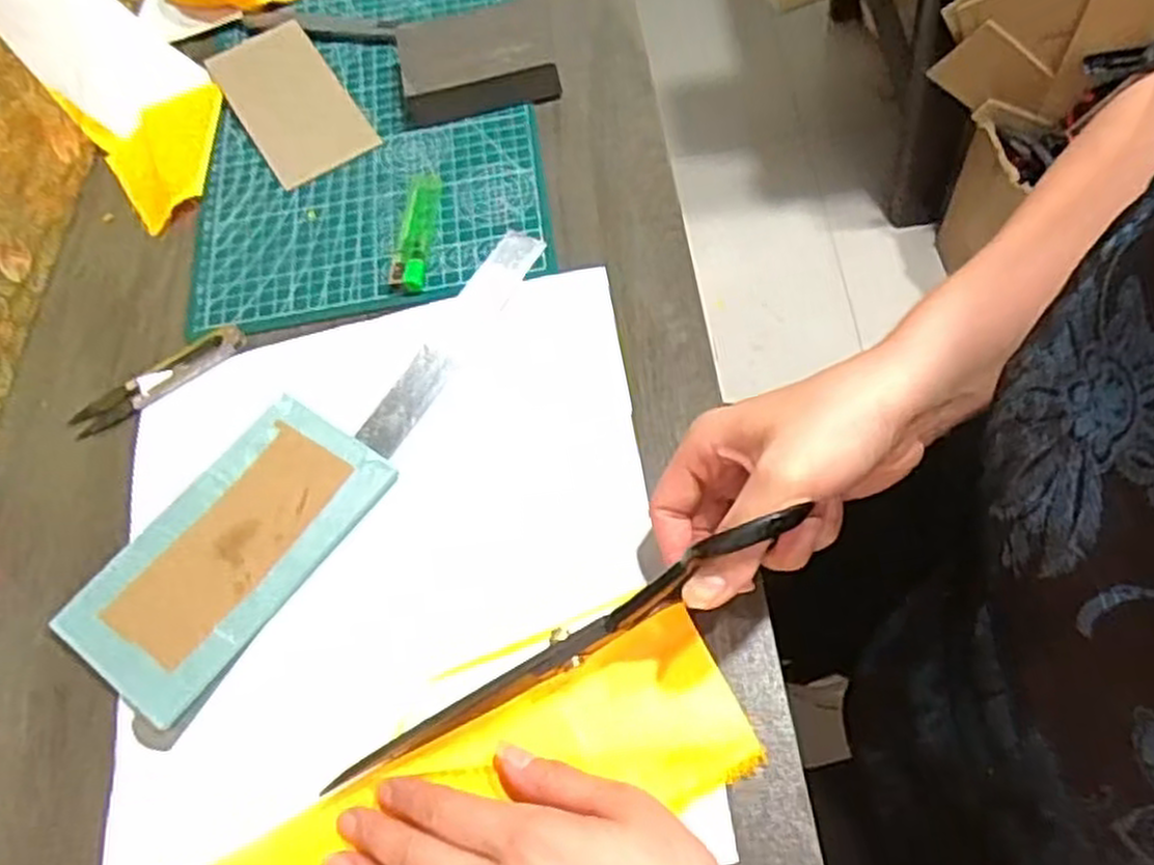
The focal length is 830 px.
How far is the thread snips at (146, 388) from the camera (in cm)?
46.8
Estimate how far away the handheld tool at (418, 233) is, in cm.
49.8
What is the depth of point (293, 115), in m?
0.548
